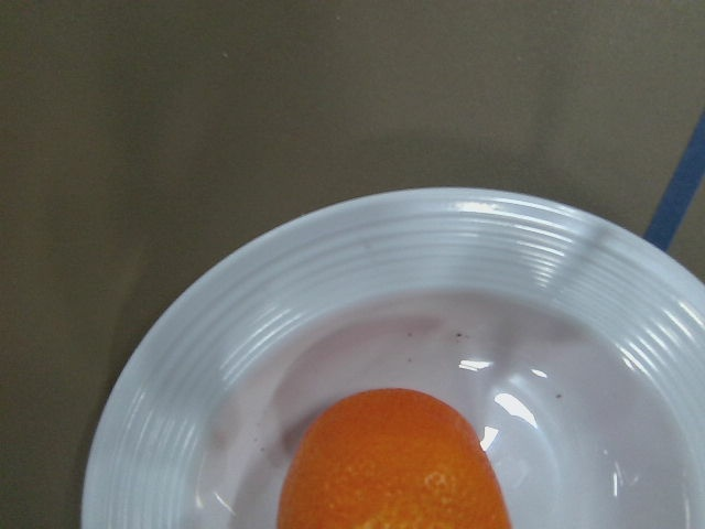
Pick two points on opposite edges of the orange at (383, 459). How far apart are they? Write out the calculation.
True span ≈ 5.7 cm
Edge pixels: (294, 459), (487, 459)
Span in the image = 487 − 294 = 193 px
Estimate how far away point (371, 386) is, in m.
0.17
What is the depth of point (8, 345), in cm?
18.5
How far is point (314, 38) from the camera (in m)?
0.17
